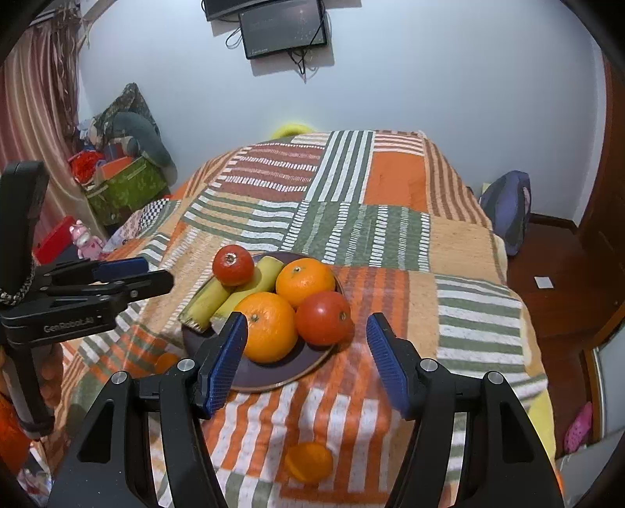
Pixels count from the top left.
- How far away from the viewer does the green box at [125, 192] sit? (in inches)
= 44.1
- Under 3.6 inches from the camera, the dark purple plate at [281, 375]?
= nope
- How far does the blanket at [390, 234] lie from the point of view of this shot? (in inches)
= 13.6
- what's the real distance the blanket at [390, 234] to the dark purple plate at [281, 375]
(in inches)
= 9.9
